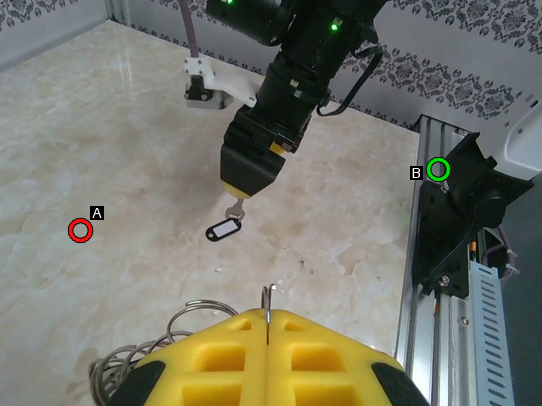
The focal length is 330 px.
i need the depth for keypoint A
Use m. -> 0.392 meters, roughly.
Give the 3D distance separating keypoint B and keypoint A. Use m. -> It's about 0.565 meters.
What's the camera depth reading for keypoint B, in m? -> I'd estimate 0.584 meters.
